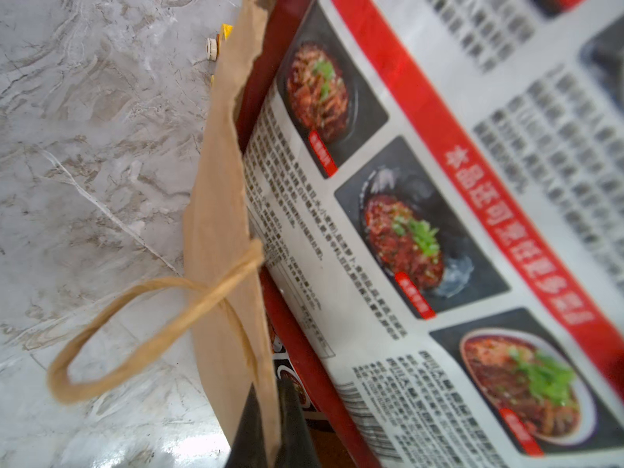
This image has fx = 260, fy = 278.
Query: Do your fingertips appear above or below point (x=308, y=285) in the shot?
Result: below
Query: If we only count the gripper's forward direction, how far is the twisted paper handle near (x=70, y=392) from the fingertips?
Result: 4.3 in
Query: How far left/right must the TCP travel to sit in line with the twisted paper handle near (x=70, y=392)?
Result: left 8.1 in
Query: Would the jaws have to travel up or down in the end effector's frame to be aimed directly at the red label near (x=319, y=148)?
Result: up
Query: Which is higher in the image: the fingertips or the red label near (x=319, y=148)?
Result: the red label near (x=319, y=148)
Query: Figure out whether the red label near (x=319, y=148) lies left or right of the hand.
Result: right
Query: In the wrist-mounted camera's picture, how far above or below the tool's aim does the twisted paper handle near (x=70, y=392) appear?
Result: down 6.1 in
